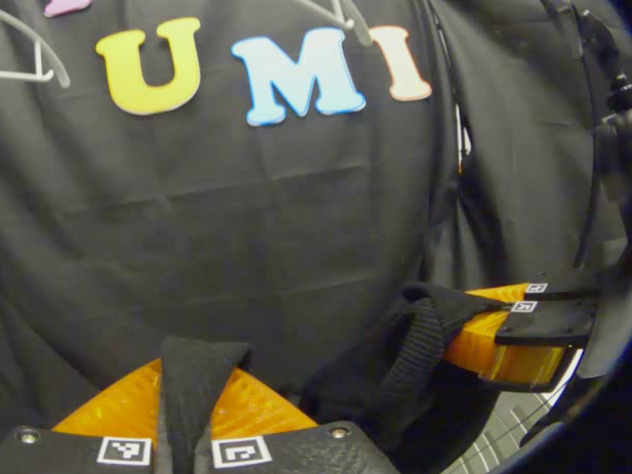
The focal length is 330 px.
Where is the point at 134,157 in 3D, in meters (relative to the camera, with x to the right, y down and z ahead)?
(-0.453, -0.229, 0.711)

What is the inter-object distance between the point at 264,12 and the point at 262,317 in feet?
3.251

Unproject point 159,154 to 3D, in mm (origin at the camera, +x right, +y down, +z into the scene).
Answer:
(-389, -238, 729)

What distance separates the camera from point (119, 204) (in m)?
0.722

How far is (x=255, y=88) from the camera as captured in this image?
2.538ft

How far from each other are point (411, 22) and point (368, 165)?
0.593 m

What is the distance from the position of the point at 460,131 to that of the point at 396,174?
302 mm

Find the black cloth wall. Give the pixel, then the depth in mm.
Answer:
(183, 207), 774 mm

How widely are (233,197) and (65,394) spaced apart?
1039 mm

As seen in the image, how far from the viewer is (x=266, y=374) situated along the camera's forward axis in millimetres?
956

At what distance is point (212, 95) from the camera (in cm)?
73.8

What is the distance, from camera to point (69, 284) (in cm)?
72.4

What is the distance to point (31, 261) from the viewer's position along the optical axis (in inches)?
26.52

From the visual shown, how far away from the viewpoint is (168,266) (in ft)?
2.608

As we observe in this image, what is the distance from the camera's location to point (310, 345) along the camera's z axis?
0.959 m

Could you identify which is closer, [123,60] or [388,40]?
[123,60]

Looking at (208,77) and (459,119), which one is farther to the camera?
(459,119)

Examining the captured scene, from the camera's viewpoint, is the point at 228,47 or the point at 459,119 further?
the point at 459,119

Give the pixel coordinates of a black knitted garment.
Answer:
[398,371]
